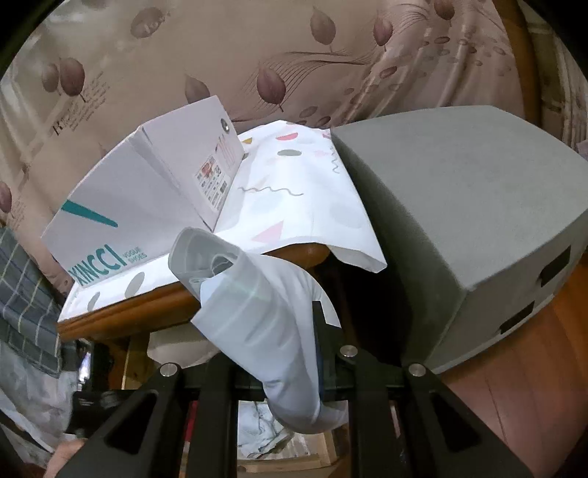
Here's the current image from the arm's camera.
depth of the patterned cloth near column 294, row 206 - 17.7 centimetres
the spot at pixel column 250, row 305 depth (from camera) - 6.7 centimetres
the spot at pixel column 185, row 334/the grey box near column 459, row 221 closer to camera - the grey box near column 459, row 221
the white shoebox near column 147, row 199 range from camera - 15.7 centimetres
closest between the spot at pixel column 179, row 112 and the spot at pixel column 403, row 146 - the spot at pixel column 179, row 112
depth of the spot at pixel column 188, row 102 - 37.4 centimetres
farthest of the spot at pixel column 134, row 210 and the spot at pixel column 272, row 380 - the spot at pixel column 134, row 210
